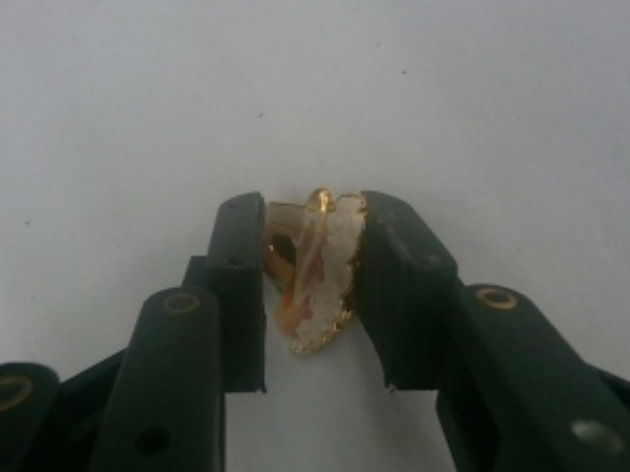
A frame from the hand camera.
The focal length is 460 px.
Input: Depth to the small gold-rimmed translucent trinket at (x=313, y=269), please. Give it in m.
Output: 0.090
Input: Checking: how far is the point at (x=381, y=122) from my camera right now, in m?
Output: 0.116
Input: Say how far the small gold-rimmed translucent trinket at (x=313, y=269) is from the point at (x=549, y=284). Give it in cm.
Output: 5.7
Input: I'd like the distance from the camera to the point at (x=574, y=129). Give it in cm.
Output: 11.4
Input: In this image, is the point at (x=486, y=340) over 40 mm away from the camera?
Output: Yep
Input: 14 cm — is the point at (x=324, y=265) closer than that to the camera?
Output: Yep
